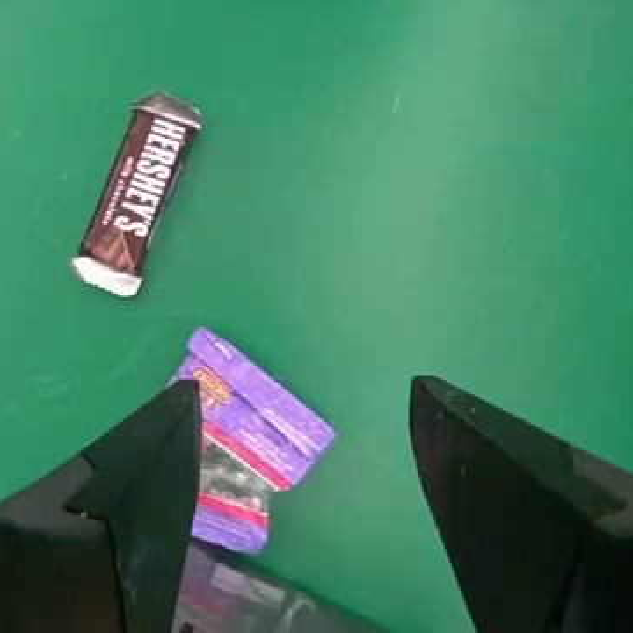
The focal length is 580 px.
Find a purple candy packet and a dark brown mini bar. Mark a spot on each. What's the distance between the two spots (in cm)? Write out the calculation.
Purple candy packet: at (248, 436), depth ≈ 23.3 cm
Dark brown mini bar: at (138, 194), depth ≈ 24.3 cm
Offset across the image ≈ 11.1 cm
Depth offset = 24.3 − 23.3 = 1.0 cm
Straight-line distance = √(offset across the image² + depth offset²) = √(11.1² + 1.0²) = 11.1 cm
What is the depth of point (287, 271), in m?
0.250
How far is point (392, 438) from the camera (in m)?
0.247
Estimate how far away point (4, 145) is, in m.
0.253
